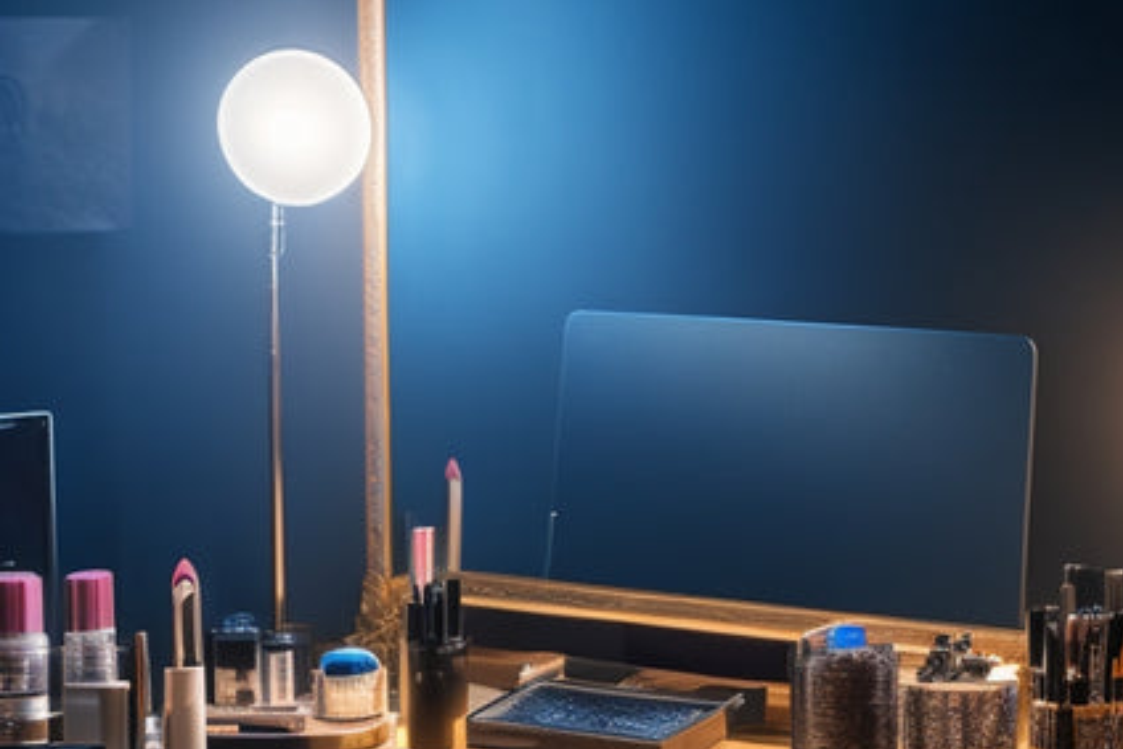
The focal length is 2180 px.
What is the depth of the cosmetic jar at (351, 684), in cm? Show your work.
Edge pixels: (351, 646), (351, 722)
Actual size ≈ 7.0 cm
Size in pixels = 722 - 646 = 76 px
Depth = focal length * actual size / size in pixels = 2180 * 7.0 / 76 = 200.8 cm
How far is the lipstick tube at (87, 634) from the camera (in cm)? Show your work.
Edge pixels: (86, 570), (90, 684)
Actual size ≈ 10.5 cm
Size in pixels = sqrt((90 - 86)^2 + (684 - 570)^2) = 114 px
Depth = focal length * actual size / size in pixels = 2180 * 10.5 / 114 = 200.8 cm
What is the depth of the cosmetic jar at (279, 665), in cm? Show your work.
Edge pixels: (279, 630), (279, 708)
Actual size ≈ 7.6 cm
Size in pixels = 708 - 630 = 78 px
Depth = focal length * actual size / size in pixels = 2180 * 7.6 / 78 = 212.4 cm
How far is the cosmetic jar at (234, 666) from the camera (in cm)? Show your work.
Edge pixels: (235, 613), (235, 708)
Actual size ≈ 9.1 cm
Size in pixels = 708 - 613 = 95 px
Depth = focal length * actual size / size in pixels = 2180 * 9.1 / 95 = 208.8 cm
